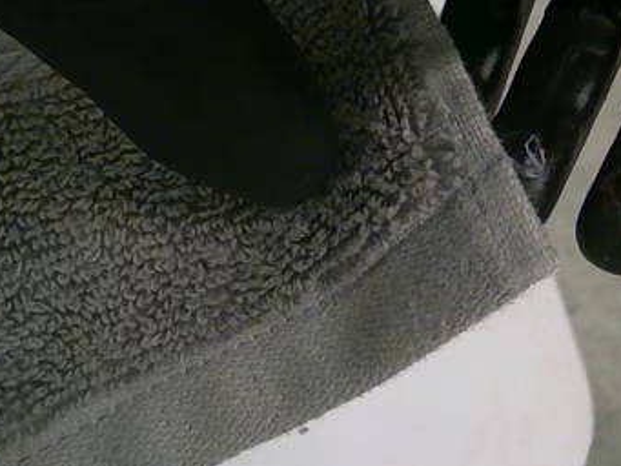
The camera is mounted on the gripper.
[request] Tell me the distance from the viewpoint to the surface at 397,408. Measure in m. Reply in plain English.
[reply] From the lens, the surface at 397,408 is about 0.345 meters away.
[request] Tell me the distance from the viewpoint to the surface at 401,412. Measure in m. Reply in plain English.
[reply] From the lens, the surface at 401,412 is about 0.347 meters away.
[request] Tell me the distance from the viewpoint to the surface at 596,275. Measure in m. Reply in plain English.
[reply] From the lens, the surface at 596,275 is about 0.595 meters away.
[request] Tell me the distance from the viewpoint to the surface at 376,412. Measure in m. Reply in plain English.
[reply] From the lens, the surface at 376,412 is about 0.329 meters away.
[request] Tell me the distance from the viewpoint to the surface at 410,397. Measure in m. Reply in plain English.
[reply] From the lens, the surface at 410,397 is about 0.358 meters away.
